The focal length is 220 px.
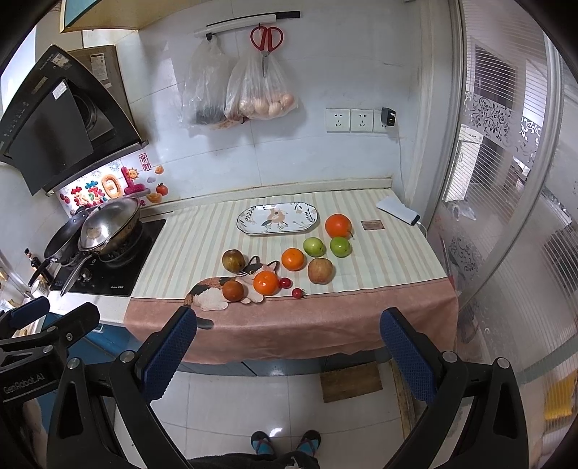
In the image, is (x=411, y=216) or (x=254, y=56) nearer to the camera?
(x=254, y=56)

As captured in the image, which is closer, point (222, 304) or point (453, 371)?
point (453, 371)

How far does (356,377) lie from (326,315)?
613 mm

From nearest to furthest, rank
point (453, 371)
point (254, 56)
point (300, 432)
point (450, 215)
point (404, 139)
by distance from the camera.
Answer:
1. point (453, 371)
2. point (254, 56)
3. point (450, 215)
4. point (404, 139)
5. point (300, 432)

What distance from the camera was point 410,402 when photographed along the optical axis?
83.1 cm

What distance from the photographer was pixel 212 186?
877 mm

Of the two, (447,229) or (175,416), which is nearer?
(447,229)

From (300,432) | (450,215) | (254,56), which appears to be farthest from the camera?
(300,432)

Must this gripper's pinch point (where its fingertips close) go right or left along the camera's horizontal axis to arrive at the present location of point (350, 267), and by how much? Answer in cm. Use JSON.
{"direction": "right", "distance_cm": 17.7}

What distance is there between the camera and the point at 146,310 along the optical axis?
56.1 cm

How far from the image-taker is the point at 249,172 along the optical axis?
2.767ft

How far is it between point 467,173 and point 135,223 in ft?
3.924

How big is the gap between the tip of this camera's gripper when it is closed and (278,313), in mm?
423

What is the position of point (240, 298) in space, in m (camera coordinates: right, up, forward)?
(-0.120, -0.138, 0.560)

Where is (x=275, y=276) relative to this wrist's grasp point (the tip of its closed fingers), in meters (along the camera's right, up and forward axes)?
(-0.029, -0.044, 0.438)

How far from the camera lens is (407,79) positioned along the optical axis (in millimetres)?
551

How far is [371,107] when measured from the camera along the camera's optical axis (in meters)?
0.650

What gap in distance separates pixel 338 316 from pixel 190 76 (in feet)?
2.546

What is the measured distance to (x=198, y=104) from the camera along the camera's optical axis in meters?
0.524

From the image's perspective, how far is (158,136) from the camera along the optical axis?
0.689m

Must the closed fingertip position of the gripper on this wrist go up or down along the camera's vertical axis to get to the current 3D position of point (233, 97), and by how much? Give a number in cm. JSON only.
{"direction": "up", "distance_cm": 47.1}

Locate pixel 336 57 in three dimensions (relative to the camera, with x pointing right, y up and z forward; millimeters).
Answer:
(160, 612, 523)

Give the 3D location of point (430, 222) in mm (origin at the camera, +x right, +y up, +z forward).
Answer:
(615, 98, 814)

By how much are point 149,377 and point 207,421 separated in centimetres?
131.6

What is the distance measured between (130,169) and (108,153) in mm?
156

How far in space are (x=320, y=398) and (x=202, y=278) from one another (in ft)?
2.964

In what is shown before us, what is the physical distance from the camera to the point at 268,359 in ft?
2.052
